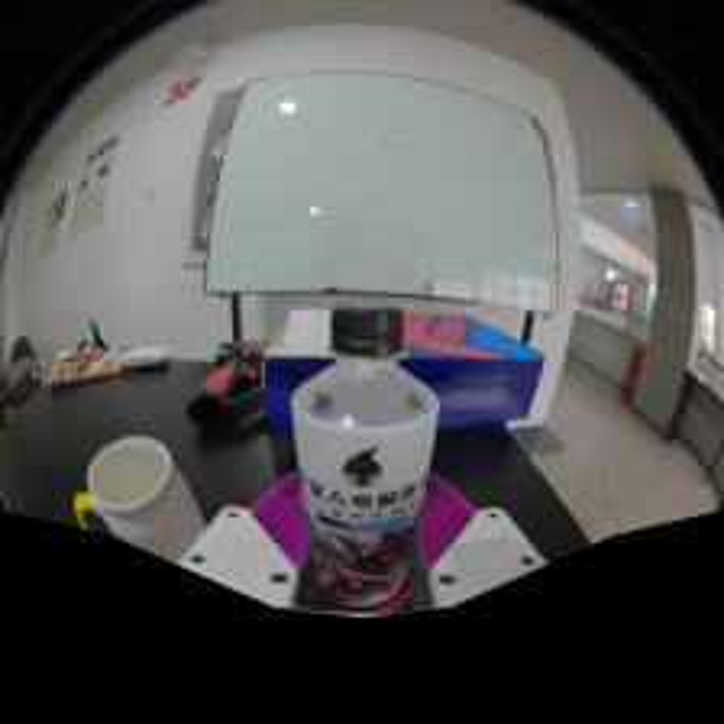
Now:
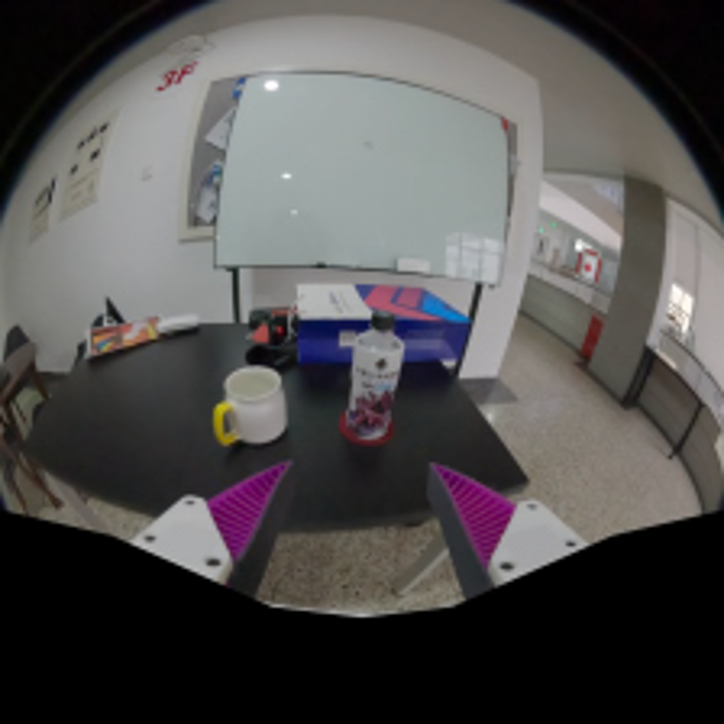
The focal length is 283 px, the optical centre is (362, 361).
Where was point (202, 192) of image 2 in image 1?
[205, 212]
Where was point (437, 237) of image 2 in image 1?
[480, 254]
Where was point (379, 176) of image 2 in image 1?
[403, 179]
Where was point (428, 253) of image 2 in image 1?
[469, 275]
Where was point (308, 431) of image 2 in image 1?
hidden
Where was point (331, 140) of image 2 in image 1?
[342, 140]
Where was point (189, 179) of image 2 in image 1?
[194, 199]
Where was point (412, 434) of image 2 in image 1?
hidden
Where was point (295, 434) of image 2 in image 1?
hidden
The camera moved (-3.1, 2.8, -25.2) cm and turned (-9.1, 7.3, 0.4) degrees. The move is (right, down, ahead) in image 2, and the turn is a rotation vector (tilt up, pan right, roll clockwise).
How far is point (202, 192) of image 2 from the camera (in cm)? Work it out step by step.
In image 1: (205, 212)
Lens distortion: too large to triangulate
Depth by eye ≈ 106.7 cm
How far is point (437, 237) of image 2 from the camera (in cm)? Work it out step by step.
In image 1: (480, 254)
Lens distortion: too large to triangulate
Depth by eye ≈ 102.9 cm
